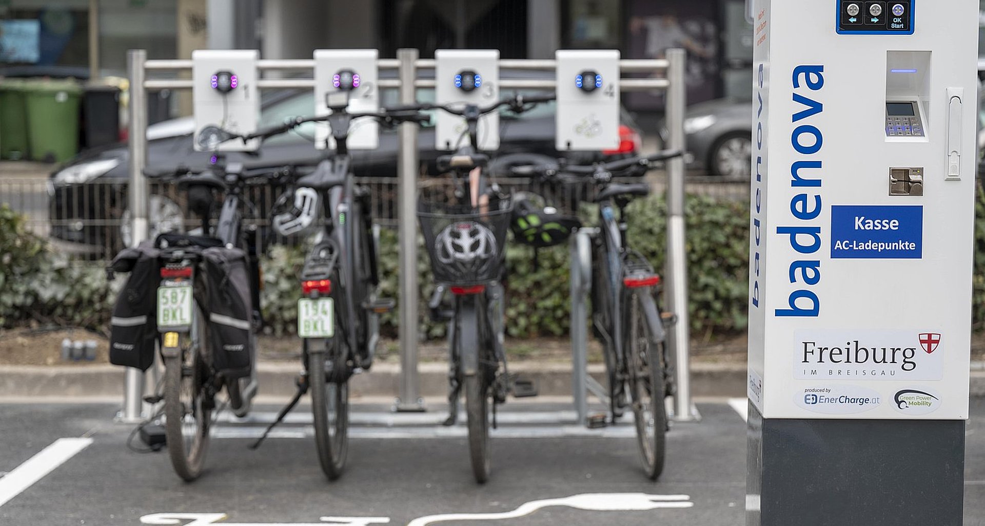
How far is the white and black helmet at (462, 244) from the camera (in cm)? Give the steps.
Edge pixels: (433, 247), (497, 247)
Physical span ≈ 26.9 cm
Span in pixels = 497 - 433 = 64 px
Focal length ≈ 1230 px
Depth = focal length * physical span / span in pixels = 1230 * 26.9 / 64 = 517.0 cm
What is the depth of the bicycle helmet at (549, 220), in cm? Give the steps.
Edge pixels: (509, 224), (581, 224)
Physical span ≈ 33.3 cm
Span in pixels = 581 - 509 = 72 px
Depth = focal length * physical span / span in pixels = 1230 * 33.3 / 72 = 568.9 cm
